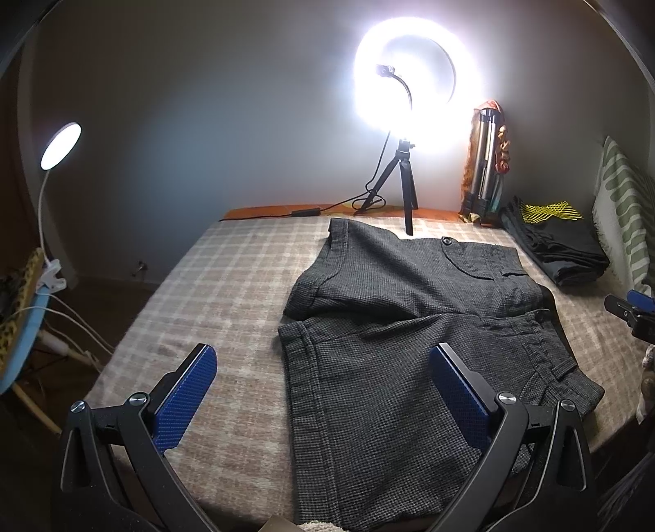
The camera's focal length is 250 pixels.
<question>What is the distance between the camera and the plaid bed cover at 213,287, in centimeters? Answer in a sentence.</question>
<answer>Relative to the camera, the plaid bed cover at 213,287 sits at a depth of 37.2 centimeters.</answer>
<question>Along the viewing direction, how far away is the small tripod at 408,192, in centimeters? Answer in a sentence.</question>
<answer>The small tripod at 408,192 sits 48.2 centimeters from the camera.</answer>
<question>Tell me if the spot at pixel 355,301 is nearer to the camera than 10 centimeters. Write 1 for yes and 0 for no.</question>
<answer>0</answer>
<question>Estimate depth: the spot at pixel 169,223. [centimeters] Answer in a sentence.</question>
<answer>From the viewpoint of this photo, the spot at pixel 169,223 is 68.9 centimeters away.</answer>
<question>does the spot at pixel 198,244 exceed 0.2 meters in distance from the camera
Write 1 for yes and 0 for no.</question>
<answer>1</answer>
